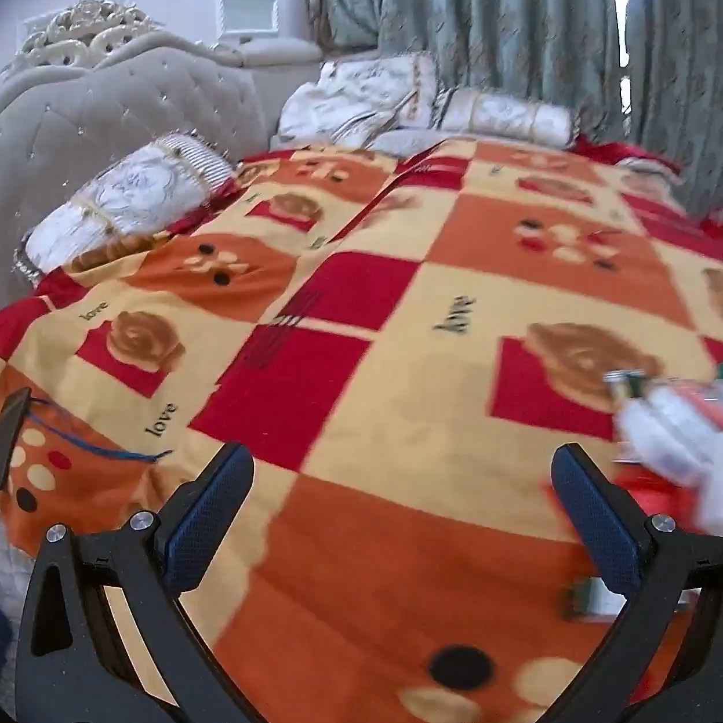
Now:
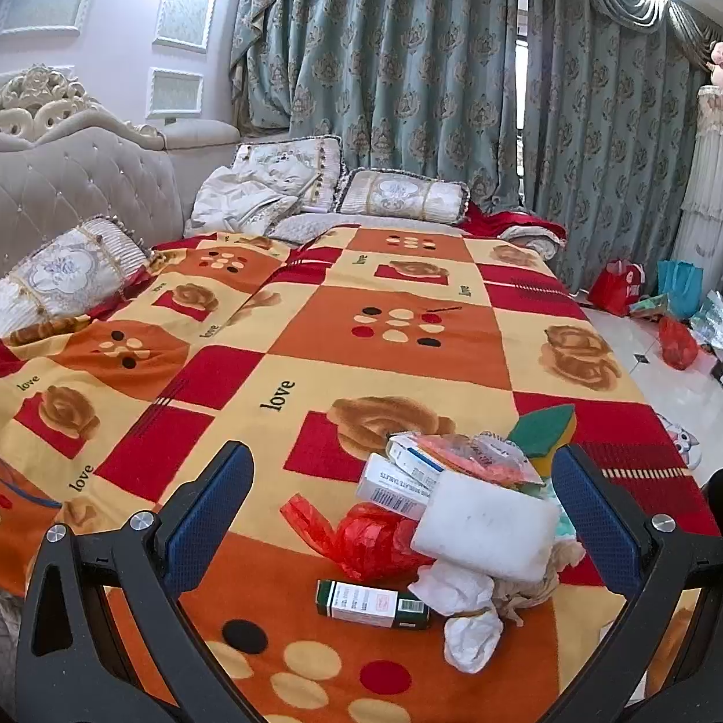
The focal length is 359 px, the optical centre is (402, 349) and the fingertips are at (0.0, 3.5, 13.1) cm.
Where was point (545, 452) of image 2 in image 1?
out of view
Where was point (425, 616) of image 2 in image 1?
[686, 606]
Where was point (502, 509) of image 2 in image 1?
out of view
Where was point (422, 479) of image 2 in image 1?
[694, 435]
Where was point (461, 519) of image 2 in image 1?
out of view
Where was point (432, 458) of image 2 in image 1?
[693, 406]
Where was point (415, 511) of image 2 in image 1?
[692, 477]
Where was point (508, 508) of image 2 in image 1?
out of view
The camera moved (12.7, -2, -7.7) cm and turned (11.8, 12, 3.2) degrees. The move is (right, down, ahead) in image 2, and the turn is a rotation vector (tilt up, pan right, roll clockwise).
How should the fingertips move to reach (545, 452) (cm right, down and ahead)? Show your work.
In image 1: out of view, so can't triangulate
Estimated depth ~ 27.5 cm
Right of the camera ~ 12.0 cm
Down from the camera ~ 8.6 cm
From the fingertips = (right, down, depth) - fingertips = (12.0, 8.6, 27.5) - (0.0, 3.5, 13.1) = (12.0, 5.1, 14.4) cm
Between the fingers? no
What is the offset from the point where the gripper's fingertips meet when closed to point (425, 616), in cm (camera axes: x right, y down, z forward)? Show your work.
In image 1: (686, 606)
Lens distortion: too large to triangulate
Estimated depth ~ 18.8 cm
Right of the camera ~ 1.5 cm
Down from the camera ~ 17.5 cm
From the fingertips = (right, down, depth) - fingertips = (1.5, 17.5, 18.8) - (0.0, 3.5, 13.1) = (1.5, 14.0, 5.7) cm
Between the fingers? no
